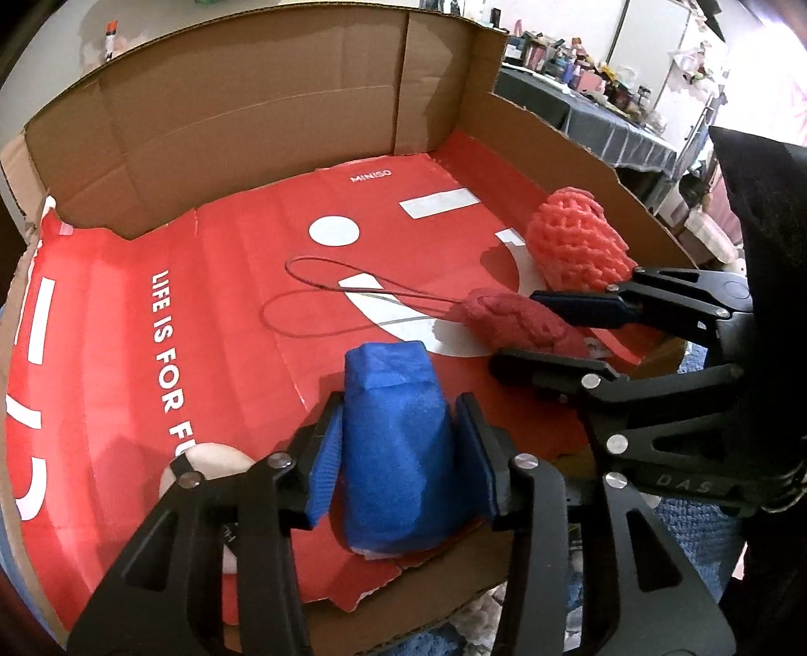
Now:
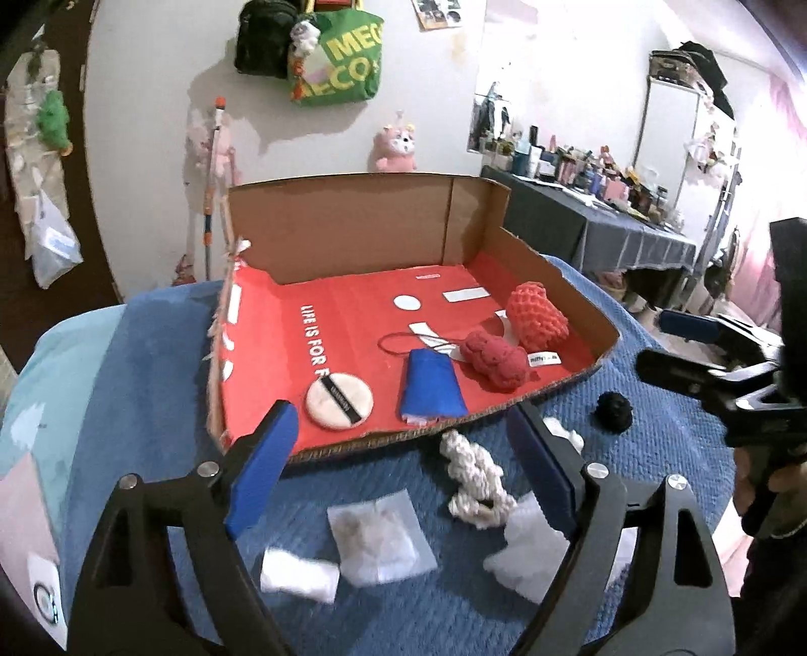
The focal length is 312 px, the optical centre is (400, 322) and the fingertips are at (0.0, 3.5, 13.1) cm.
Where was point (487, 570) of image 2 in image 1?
out of view
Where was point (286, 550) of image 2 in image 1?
out of view
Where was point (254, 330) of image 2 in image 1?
[73, 359]
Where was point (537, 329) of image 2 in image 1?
[595, 283]
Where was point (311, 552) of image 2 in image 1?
out of view
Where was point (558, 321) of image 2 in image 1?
[626, 266]
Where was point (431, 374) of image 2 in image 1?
[396, 415]
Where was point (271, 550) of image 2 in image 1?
out of view
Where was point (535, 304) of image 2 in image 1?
[592, 232]
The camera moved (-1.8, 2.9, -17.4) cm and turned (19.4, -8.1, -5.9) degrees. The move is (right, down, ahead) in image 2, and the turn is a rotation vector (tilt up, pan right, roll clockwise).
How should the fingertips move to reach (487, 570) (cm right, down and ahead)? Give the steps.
Same point in image 1: out of view, so can't triangulate
Estimated depth ≈ 14.3 cm
Right of the camera ≈ 5.5 cm
Down from the camera ≈ 15.5 cm
From the fingertips = (right, down, depth) - fingertips = (5.5, 15.5, 14.3) - (0.0, 3.5, 13.1) = (5.5, 12.0, 1.2) cm
Would the fingertips close on that exact spot? no
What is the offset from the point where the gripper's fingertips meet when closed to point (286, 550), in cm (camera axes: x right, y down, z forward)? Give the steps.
Same point in image 1: out of view, so can't triangulate
Estimated depth ≈ 15.1 cm
Right of the camera ≈ -7.4 cm
Down from the camera ≈ 14.7 cm
From the fingertips = (right, down, depth) - fingertips = (-7.4, 14.7, 15.1) - (0.0, 3.5, 13.1) = (-7.4, 11.2, 2.0) cm
Would the fingertips close on that exact spot? no
